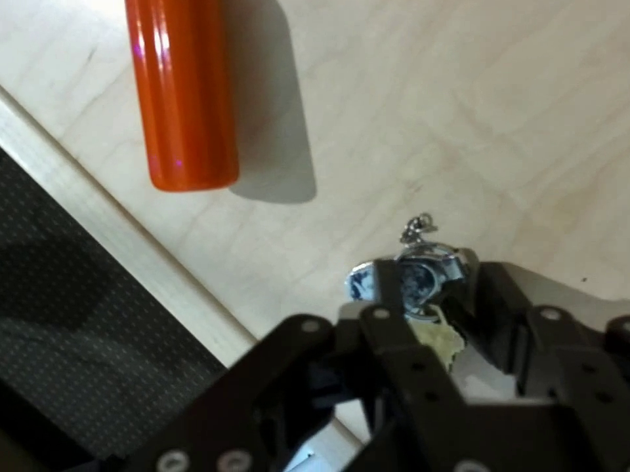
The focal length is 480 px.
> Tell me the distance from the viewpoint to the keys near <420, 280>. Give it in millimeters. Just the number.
164
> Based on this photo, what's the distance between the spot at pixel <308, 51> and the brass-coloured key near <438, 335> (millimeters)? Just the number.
105
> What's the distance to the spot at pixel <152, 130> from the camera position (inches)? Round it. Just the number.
6
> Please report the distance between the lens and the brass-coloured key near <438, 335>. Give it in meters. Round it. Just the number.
0.16
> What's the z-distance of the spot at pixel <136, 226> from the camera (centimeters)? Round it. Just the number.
20
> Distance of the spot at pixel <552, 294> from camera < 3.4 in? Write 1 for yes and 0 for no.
0
